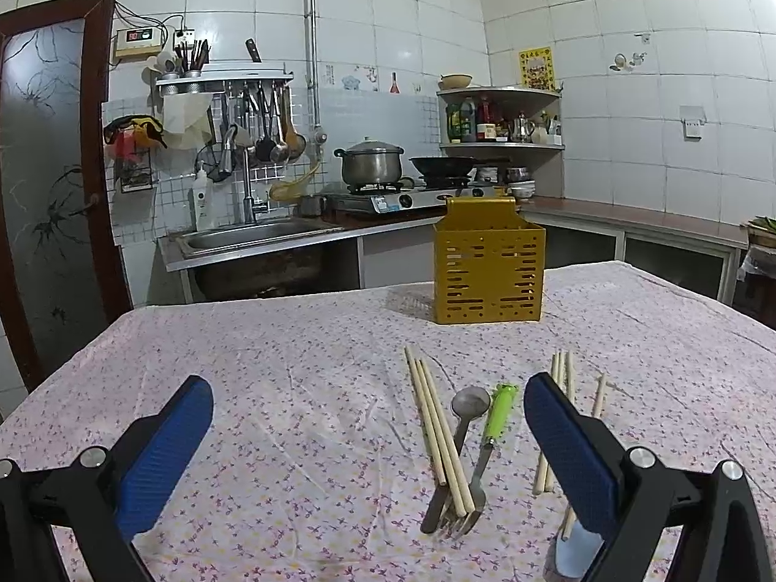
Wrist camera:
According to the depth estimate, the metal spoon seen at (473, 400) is 0.337 metres from the camera.
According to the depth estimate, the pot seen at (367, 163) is 1.456 metres from the camera.
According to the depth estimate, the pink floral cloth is 0.187 metres from the camera.
